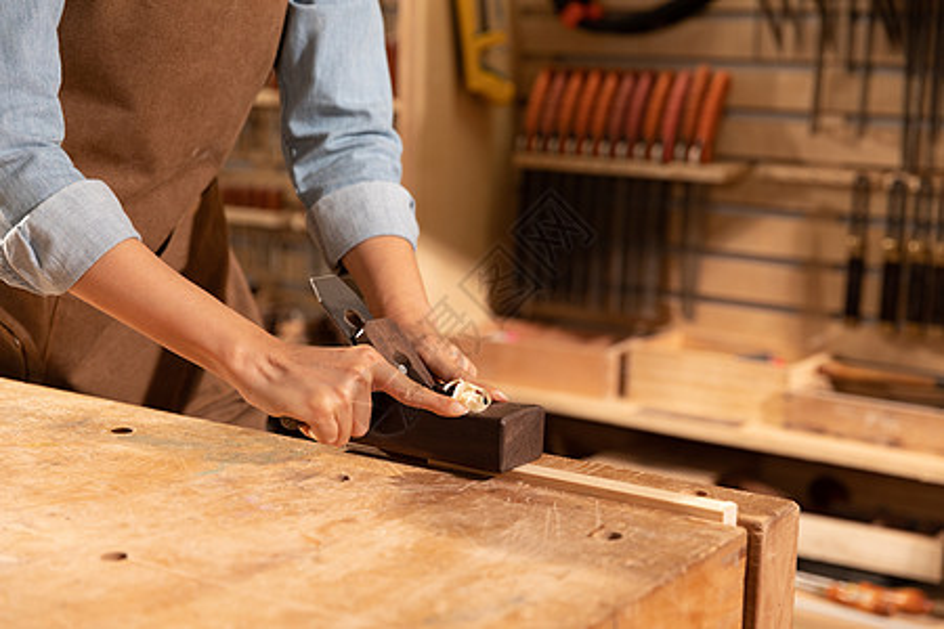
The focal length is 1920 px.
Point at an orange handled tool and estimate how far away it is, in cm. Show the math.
Location: (691, 112)
Opposite edges: (678, 160), (703, 66)
Size in the image = √((703 - 678)² + (160 - 66)²) = 97 px
Actual size ≈ 12.2 cm
Depth = focal length × actual size / size in the image = 1920 × 12.2 / 97 = 241.5 cm
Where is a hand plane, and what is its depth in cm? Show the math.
Location: (422, 426)
Opposite edges: (311, 284), (510, 468)
Size in the image = √((510 - 311)² + (468 - 284)²) = 271 px
Actual size ≈ 18.9 cm
Depth = focal length × actual size / size in the image = 1920 × 18.9 / 271 = 133.9 cm
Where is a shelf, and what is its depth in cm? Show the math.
Location: (634, 168)
Opposite edges: (515, 160), (745, 172)
Size in the image = √((745 - 515)² + (172 - 160)²) = 230 px
Actual size ≈ 28.4 cm
Depth = focal length × actual size / size in the image = 1920 × 28.4 / 230 = 237.1 cm
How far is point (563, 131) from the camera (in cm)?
244.3
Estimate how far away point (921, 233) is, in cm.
233.2
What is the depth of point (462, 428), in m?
1.316
